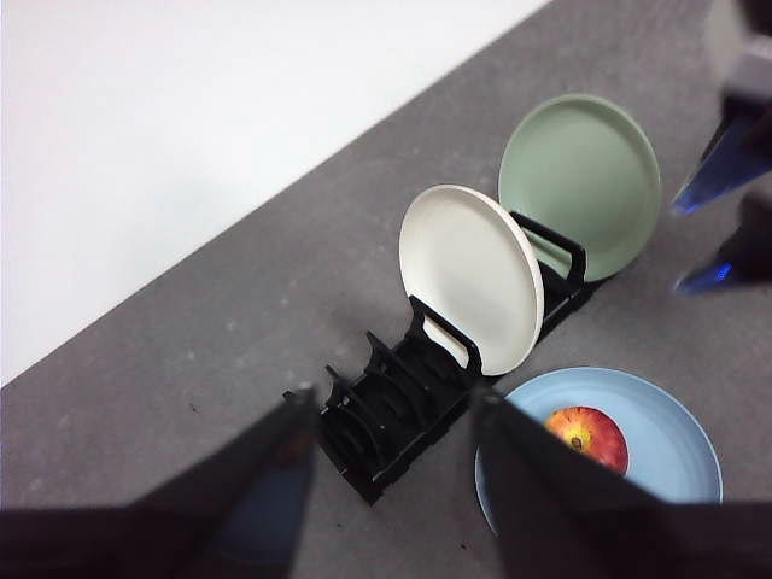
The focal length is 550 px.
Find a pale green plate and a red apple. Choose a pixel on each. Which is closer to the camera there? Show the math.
Pale green plate: pixel (580, 174), depth ≈ 58.6 cm
Red apple: pixel (585, 428), depth ≈ 44.9 cm
Comparison: 44.9 < 58.6
Closer to the camera: red apple
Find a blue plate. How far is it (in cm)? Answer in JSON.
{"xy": [673, 461], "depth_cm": 47.0}
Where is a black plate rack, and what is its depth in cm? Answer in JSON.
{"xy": [381, 416], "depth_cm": 56.9}
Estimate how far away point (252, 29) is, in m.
0.740
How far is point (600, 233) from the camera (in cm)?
57.0
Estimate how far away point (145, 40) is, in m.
0.674
